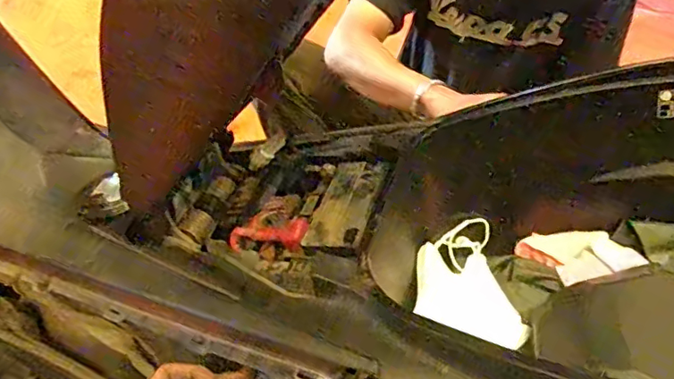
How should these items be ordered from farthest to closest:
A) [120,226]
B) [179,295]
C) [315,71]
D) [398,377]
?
1. [315,71]
2. [120,226]
3. [179,295]
4. [398,377]

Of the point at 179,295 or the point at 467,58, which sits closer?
the point at 179,295

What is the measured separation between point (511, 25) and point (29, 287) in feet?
2.578

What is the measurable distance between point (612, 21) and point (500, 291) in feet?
1.878

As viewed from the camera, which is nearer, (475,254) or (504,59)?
(475,254)

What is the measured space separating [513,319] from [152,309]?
338 mm

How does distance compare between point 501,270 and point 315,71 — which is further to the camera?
point 315,71

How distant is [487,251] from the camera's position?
0.574 metres

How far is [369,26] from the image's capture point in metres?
0.894

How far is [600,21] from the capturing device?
2.879 ft

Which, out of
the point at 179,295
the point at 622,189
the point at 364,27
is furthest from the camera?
the point at 364,27

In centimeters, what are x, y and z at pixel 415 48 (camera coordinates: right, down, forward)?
(14.7, -26.4, 101.4)

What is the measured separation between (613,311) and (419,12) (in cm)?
66.3

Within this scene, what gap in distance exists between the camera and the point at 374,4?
0.933m

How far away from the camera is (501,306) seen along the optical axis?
53.6 centimetres

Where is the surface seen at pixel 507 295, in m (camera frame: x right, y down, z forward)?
(0.174, 0.108, 0.551)

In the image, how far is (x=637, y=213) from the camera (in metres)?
0.554

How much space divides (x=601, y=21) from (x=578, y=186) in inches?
17.60

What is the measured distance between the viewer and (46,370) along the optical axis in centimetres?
65.5

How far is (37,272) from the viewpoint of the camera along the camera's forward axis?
0.519m

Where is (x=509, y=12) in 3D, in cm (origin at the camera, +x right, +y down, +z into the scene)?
(28.3, -28.9, 88.3)

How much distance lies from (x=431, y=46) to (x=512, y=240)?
0.508 meters

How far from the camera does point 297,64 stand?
1.023 m
